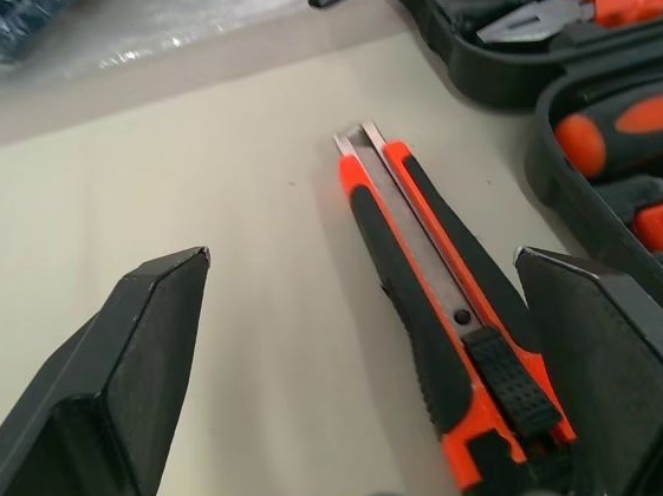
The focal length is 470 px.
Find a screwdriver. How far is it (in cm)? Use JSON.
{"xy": [650, 121], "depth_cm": 15.1}
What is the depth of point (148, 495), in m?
0.070
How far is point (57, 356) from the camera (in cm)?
6.4
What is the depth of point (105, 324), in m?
0.068
